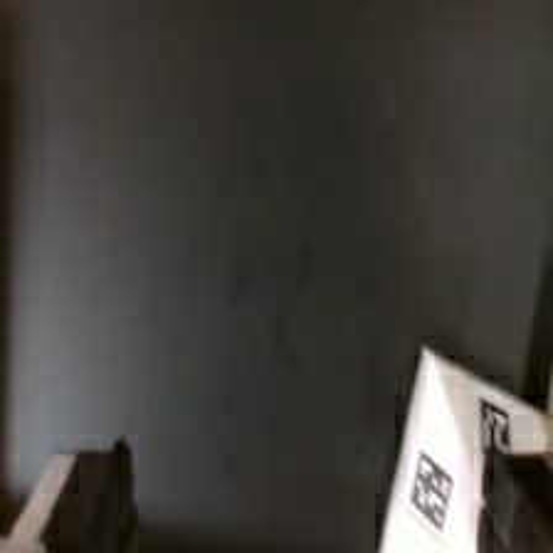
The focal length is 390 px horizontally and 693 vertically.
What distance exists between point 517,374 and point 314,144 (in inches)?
6.27

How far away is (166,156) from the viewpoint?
0.227 m

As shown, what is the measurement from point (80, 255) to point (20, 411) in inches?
2.65

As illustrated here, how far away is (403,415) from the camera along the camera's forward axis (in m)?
0.255

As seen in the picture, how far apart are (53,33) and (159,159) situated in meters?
0.067

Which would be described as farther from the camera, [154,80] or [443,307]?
[443,307]

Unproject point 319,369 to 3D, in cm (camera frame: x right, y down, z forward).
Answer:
(2.5, 3.5, 24.8)

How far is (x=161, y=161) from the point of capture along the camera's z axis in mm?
227

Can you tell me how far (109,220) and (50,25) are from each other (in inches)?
2.62

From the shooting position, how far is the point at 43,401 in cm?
23.8

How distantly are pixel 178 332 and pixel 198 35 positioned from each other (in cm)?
9.9

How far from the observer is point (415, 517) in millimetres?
253

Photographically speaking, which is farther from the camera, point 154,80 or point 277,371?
point 277,371

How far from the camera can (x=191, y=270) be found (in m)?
0.235

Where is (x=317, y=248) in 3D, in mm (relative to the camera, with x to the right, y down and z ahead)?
(23, -8, 239)

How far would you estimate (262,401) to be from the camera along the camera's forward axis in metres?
0.248

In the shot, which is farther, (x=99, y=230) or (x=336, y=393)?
(x=336, y=393)

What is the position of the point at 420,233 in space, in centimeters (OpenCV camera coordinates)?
(8.7, -1.4, 24.2)

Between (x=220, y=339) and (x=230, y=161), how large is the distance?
6.2 centimetres

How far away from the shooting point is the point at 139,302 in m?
0.235

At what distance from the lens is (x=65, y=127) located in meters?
0.222
